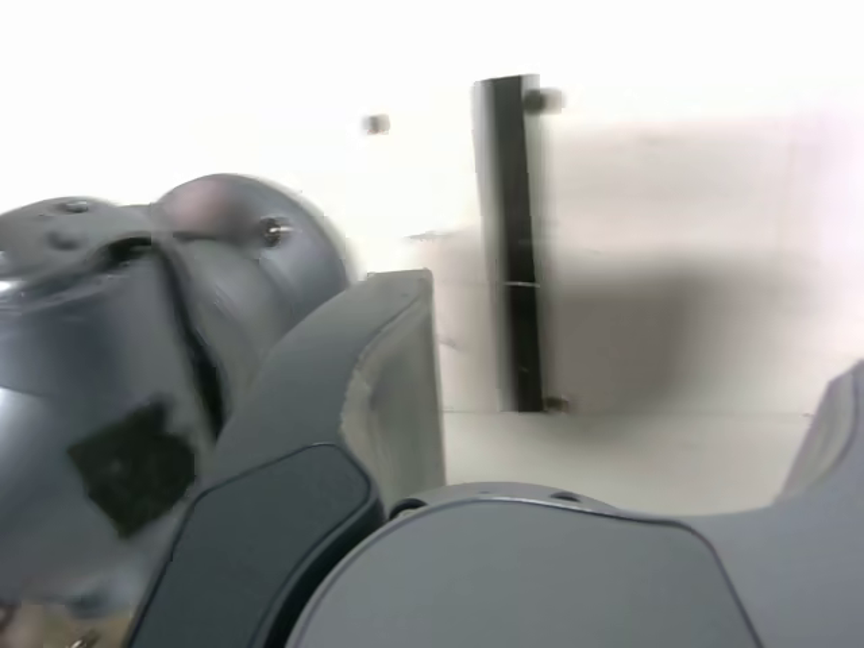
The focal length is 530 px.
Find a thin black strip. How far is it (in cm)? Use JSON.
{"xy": [502, 114], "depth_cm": 19.5}
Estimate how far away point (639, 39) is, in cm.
17.6
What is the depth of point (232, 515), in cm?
6.6
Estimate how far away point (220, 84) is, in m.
0.21
